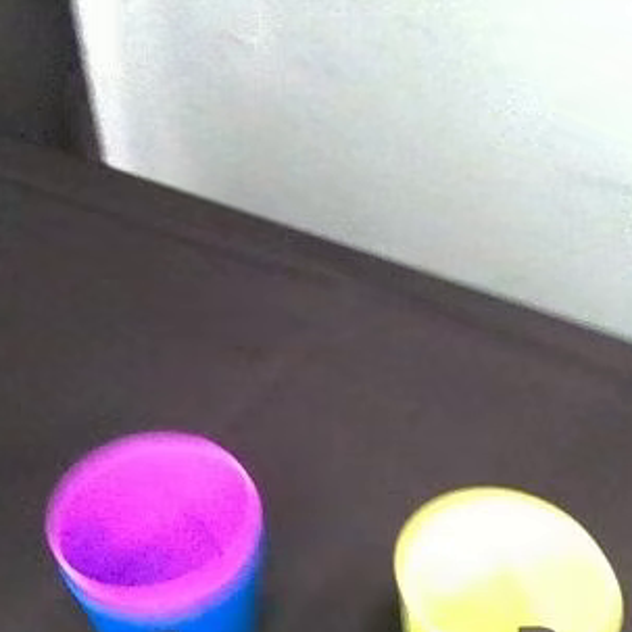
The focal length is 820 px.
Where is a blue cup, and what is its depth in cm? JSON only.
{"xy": [155, 520], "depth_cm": 29.3}
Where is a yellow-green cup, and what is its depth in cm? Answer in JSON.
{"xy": [493, 562], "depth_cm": 27.6}
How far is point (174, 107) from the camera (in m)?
0.943
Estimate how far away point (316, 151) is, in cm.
85.3
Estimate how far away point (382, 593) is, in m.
0.339
